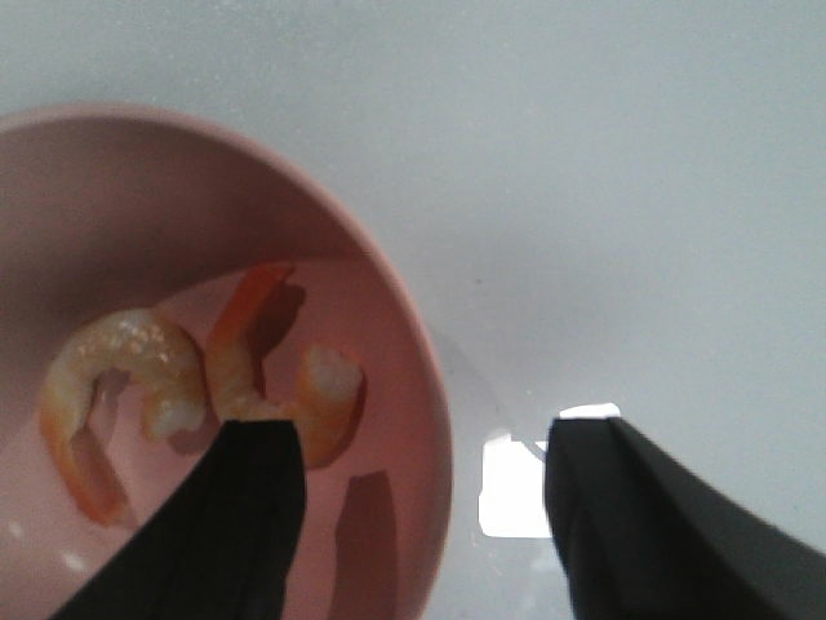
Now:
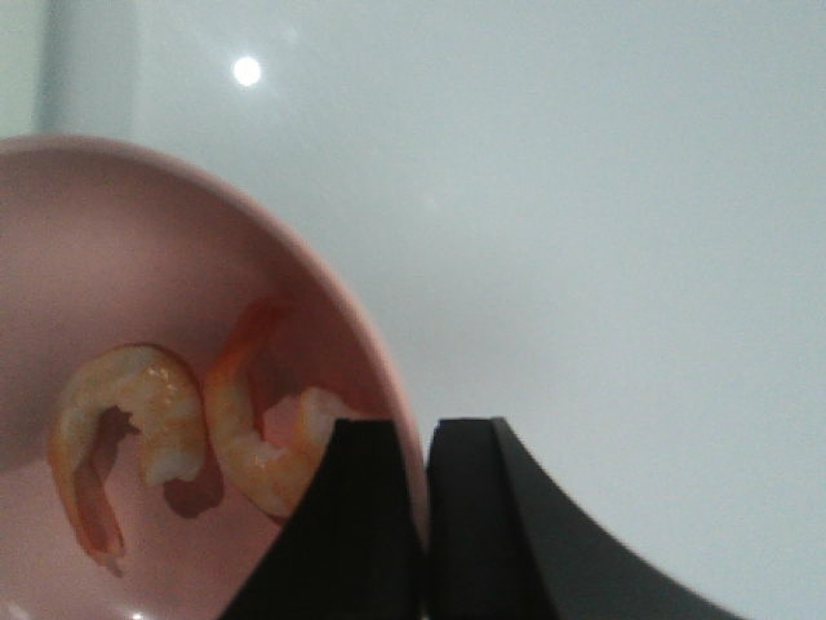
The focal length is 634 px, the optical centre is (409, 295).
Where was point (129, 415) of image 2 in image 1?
moved
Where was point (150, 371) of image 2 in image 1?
moved
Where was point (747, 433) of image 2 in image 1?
[813, 209]
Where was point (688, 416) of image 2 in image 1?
[731, 194]
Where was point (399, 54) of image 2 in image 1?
out of view
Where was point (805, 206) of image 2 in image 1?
out of view
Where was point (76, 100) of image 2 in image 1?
out of view
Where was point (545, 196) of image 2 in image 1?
out of view
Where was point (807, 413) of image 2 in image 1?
out of view
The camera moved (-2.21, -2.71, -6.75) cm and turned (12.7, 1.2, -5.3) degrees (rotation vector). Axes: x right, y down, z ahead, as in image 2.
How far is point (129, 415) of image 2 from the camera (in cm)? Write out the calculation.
In image 1: it moved, so can't triangulate
Depth ≈ 16.9 cm
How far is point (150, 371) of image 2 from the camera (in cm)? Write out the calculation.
In image 1: it moved, so can't triangulate
Depth ≈ 16.5 cm
